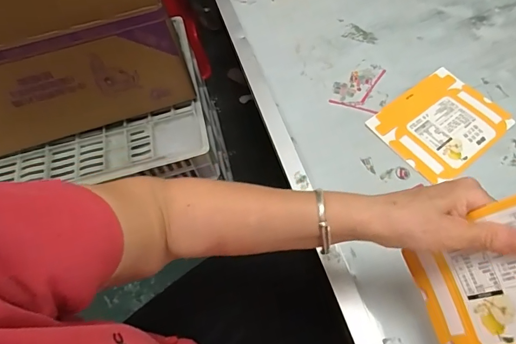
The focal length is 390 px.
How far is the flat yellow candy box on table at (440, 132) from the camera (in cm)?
56.3
